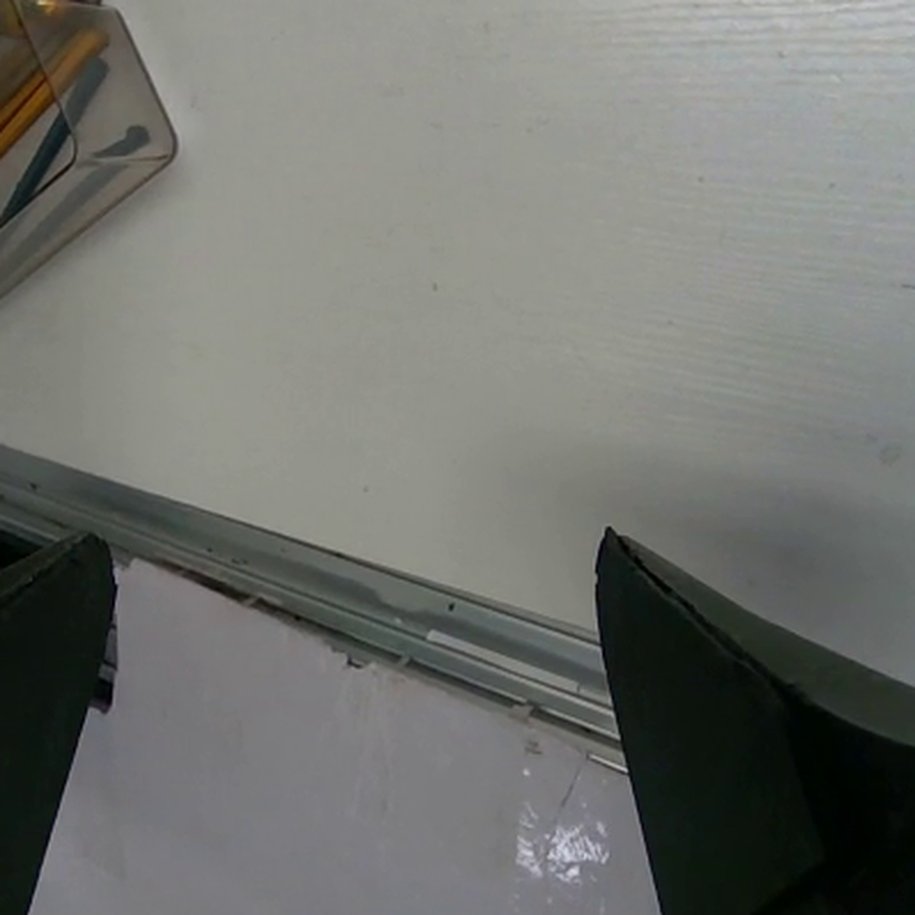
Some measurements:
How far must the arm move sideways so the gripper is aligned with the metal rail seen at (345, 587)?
left 1.8 cm

